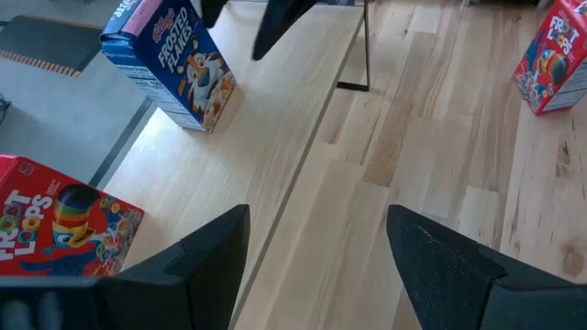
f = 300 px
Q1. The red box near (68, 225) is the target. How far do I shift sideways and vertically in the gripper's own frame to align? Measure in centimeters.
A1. left: 18.0, then down: 6.0

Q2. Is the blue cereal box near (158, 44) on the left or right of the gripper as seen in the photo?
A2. left

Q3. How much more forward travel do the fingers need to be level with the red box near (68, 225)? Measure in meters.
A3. 0.094

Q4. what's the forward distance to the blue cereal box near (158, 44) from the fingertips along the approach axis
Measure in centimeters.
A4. 15.1

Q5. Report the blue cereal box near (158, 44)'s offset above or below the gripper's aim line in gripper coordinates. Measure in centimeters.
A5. up: 6.7

